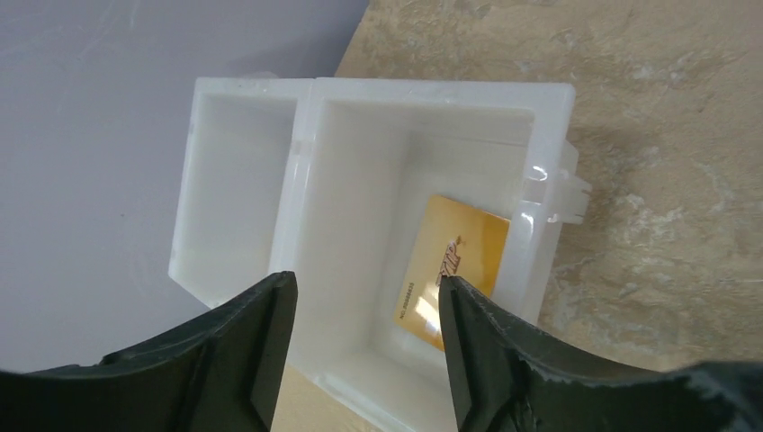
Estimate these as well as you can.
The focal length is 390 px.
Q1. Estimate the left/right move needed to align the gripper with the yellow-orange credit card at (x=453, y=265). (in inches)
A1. 1.8 inches right

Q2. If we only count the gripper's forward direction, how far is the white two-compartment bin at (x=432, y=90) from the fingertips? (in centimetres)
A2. 5.8 centimetres

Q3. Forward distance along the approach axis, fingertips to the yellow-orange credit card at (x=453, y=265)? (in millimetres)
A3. 48 millimetres

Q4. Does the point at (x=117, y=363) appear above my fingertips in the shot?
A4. no

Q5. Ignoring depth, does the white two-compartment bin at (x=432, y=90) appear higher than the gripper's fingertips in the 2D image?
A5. yes

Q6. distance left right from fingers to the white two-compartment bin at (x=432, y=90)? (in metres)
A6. 0.025 metres right

